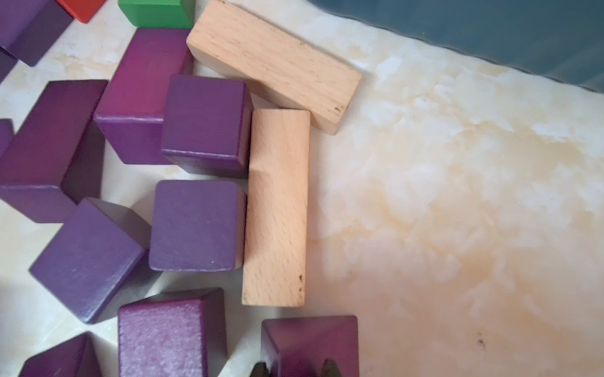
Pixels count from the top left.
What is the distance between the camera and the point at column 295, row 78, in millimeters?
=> 132 mm
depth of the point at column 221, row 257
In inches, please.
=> 4.0 in
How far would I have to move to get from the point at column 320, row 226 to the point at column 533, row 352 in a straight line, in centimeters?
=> 10.2 cm
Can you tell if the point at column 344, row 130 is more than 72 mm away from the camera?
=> Yep
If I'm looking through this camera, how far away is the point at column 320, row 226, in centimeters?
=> 13.4 cm
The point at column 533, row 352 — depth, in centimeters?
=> 12.6 cm
